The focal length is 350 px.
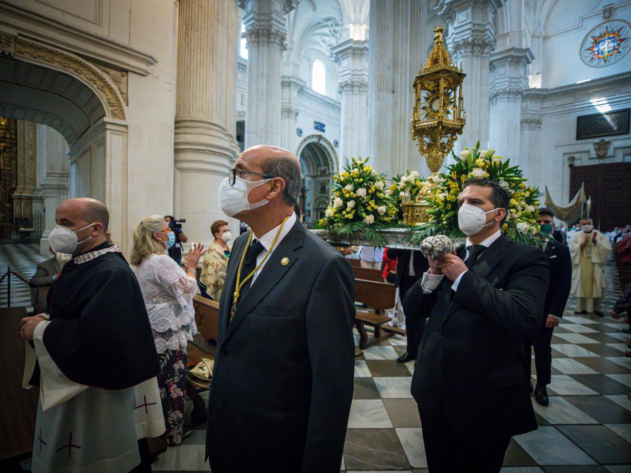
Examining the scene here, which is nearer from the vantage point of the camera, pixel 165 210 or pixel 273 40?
pixel 165 210

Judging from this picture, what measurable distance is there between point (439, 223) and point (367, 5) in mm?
23369

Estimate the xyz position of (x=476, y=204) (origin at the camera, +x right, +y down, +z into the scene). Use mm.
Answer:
(921, -182, 2011)

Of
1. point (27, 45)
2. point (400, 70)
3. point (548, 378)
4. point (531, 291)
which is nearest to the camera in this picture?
point (531, 291)

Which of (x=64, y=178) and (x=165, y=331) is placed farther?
(x=64, y=178)

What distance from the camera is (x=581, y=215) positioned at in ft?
55.3

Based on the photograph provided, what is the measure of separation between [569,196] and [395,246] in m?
23.7

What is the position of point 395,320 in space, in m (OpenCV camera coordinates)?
(1.50, 1.57, 6.61)

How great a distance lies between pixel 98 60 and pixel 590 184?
2543 centimetres

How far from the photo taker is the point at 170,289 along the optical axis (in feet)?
9.33

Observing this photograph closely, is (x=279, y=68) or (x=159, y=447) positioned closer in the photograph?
(x=159, y=447)

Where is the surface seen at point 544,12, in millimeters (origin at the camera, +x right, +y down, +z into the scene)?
(15065, -14746, 23102)

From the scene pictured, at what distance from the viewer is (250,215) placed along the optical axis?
5.24 feet

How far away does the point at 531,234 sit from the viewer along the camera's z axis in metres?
3.12

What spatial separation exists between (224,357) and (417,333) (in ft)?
11.7

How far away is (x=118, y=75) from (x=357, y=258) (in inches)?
302

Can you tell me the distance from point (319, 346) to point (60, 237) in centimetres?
163

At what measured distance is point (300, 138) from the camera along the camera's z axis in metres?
27.0

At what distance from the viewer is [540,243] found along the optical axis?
3069 mm

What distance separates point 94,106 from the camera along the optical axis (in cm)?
544

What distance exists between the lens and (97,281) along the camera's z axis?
191cm

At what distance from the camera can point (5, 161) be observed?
19210mm

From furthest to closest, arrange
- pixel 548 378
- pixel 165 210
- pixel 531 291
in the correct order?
pixel 165 210 → pixel 548 378 → pixel 531 291
